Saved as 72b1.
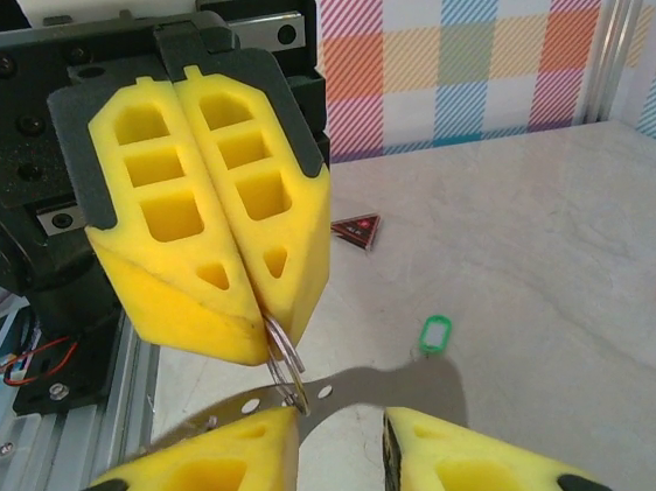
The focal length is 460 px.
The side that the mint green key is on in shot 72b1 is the right.
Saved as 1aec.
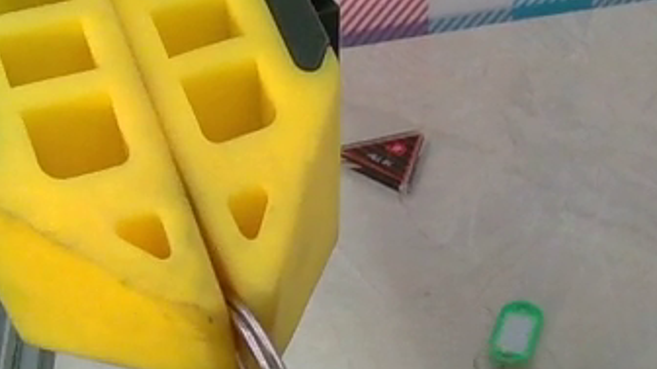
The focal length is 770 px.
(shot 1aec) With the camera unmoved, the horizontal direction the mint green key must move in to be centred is left.
